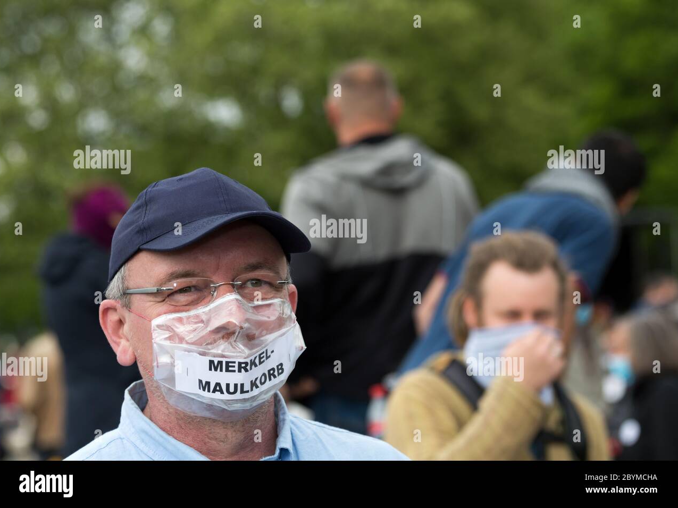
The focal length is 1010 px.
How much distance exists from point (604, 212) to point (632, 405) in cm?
161

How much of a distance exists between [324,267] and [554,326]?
57.1 inches

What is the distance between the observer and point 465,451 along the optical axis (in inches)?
131

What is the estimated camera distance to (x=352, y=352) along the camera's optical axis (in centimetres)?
513

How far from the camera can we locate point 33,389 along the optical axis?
9.00 metres

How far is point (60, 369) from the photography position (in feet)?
28.4

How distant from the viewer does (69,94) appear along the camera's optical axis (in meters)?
26.5

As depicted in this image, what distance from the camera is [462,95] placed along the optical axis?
27.7 metres

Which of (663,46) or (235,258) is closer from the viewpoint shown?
(235,258)

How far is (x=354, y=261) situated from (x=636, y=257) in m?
10.9

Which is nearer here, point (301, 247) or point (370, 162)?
point (301, 247)

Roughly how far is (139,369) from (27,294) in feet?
87.3

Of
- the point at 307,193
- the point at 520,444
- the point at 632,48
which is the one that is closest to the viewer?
the point at 520,444

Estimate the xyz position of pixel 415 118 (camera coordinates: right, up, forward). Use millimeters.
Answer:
(1954, 3491, 25892)

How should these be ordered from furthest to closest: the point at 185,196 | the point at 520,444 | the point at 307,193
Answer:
1. the point at 307,193
2. the point at 520,444
3. the point at 185,196

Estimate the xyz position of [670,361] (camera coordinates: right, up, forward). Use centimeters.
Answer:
(221, -72, 673)

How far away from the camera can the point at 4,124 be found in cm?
2637

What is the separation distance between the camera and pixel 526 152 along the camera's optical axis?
94.7ft

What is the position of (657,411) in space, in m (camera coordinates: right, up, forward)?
(1.75, -0.86, 5.52)

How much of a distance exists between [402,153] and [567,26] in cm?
2812

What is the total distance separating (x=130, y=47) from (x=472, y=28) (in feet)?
30.6

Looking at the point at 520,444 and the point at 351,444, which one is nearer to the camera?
the point at 351,444

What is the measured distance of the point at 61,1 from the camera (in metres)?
28.5
